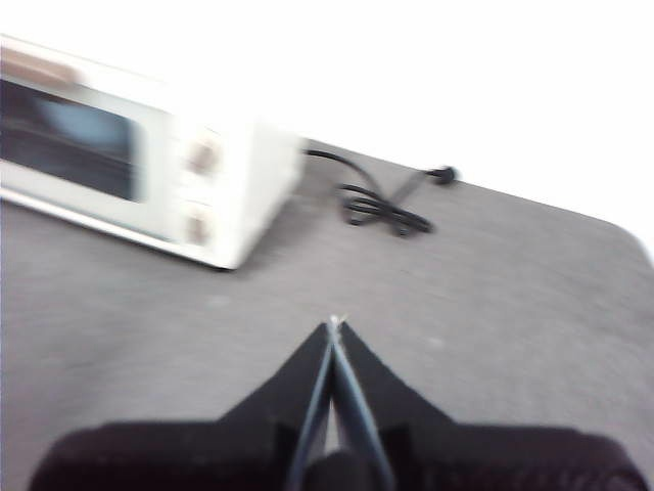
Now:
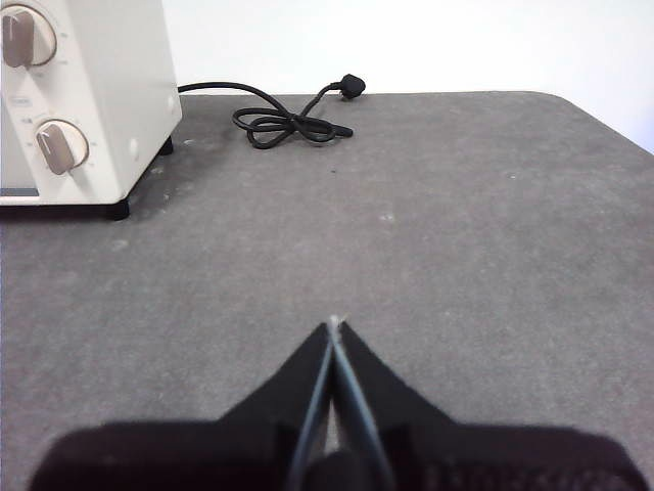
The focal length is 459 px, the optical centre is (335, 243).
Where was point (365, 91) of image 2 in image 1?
[460, 180]
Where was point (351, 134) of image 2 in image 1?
[432, 230]
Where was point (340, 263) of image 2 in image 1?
hidden
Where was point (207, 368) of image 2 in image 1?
hidden
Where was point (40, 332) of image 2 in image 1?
[150, 376]
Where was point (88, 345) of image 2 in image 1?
[182, 400]
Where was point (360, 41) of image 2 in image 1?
[469, 136]
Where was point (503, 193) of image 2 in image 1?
[548, 348]
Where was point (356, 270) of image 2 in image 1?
hidden
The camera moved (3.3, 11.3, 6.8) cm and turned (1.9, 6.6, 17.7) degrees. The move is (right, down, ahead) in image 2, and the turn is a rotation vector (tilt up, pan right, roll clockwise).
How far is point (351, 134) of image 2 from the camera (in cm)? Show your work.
Same point in image 1: (432, 230)
Lens distortion: small
Without the rotation = (432, 230) rotated by (-1.9, -6.6, -17.7) degrees = (373, 225)
Shift in y = 225 - 134 = 91 px
Pixels from centre = 225 - 243 = -18 px
Depth = (focal length × move down - pixels from centre × move ahead) / shift = (459 × 11.3 - (-18) × 6.8) / 91 = (5186.7 - (-122.4)) / 91 = 5309.1 / 91 = 58.3 cm
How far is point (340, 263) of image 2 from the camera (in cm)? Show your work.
Same point in image 1: hidden, so can't triangulate
Depth by eye ≈ 36.0 cm
